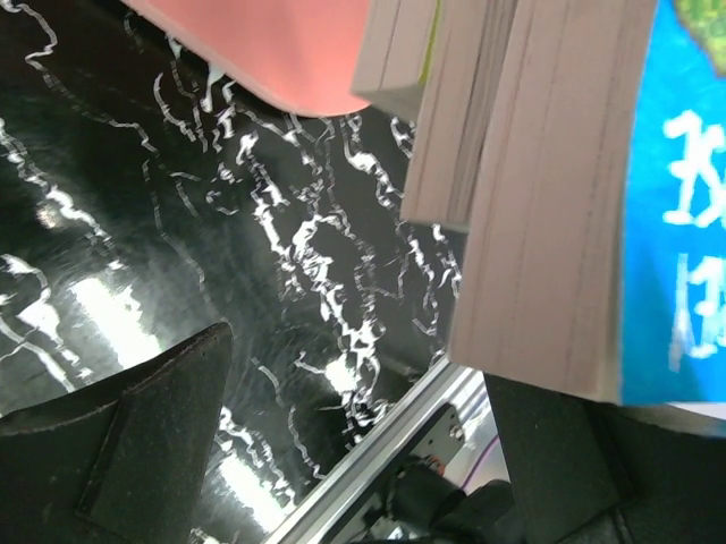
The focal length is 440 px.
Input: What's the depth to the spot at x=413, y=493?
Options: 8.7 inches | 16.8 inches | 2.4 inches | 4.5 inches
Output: 16.8 inches
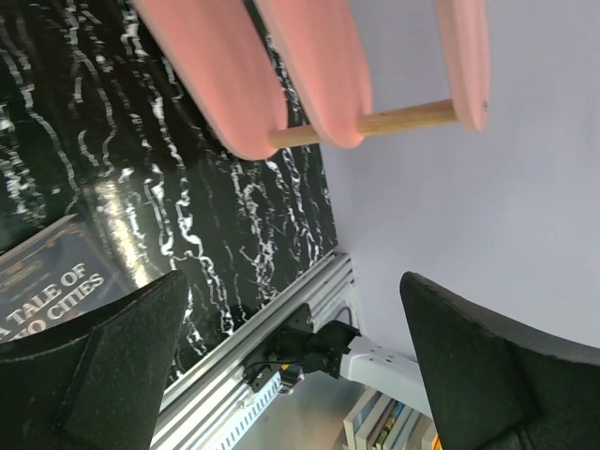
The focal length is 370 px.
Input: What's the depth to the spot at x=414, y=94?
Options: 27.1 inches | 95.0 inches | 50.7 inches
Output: 27.1 inches
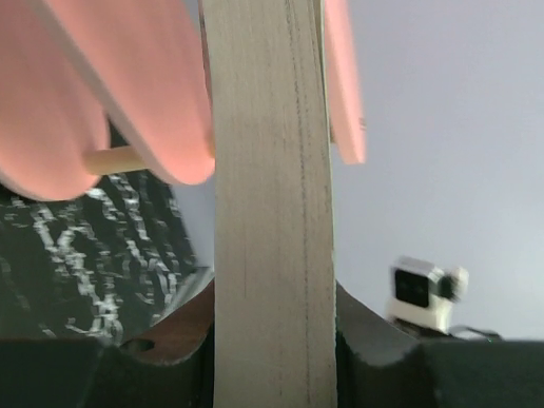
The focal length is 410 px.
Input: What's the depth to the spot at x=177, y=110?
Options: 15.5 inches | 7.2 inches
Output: 15.5 inches
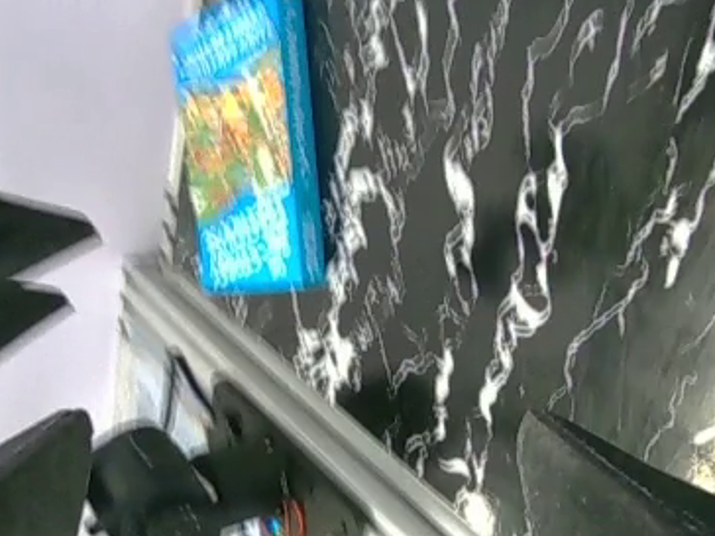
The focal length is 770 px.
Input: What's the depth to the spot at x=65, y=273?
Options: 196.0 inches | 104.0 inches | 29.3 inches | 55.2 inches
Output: 29.3 inches
